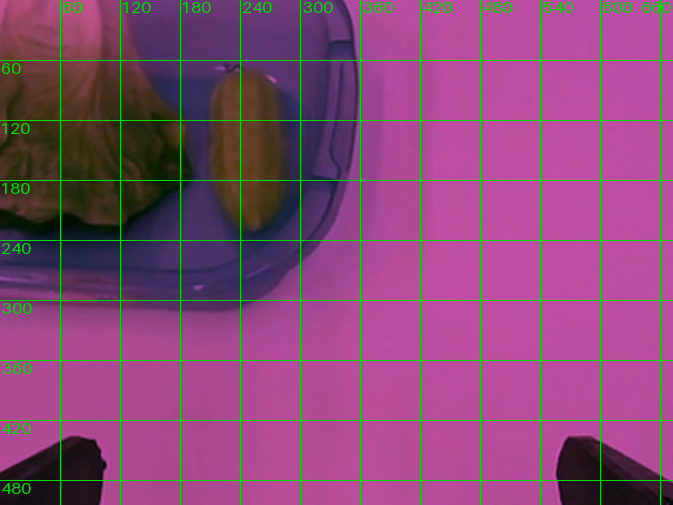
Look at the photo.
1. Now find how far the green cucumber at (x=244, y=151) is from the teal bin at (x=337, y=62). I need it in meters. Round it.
0.08 meters
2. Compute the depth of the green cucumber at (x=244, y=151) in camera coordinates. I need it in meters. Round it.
0.49 meters
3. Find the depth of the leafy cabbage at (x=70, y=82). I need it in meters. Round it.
0.47 meters
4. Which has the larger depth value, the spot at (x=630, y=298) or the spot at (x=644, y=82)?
the spot at (x=644, y=82)
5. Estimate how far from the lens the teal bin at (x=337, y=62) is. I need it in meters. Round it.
0.48 meters
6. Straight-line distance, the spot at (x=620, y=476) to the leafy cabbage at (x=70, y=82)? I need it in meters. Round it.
0.43 meters
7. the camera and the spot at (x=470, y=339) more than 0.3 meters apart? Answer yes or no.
yes
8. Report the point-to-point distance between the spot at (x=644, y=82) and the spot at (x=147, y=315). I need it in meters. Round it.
0.38 meters
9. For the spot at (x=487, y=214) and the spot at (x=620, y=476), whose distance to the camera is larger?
the spot at (x=487, y=214)
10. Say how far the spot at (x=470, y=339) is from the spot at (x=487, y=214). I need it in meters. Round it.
0.09 meters
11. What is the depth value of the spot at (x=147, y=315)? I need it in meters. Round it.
0.49 meters
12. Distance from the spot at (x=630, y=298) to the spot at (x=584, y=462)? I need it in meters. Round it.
0.37 meters
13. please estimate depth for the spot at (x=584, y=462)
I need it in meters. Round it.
0.13 meters
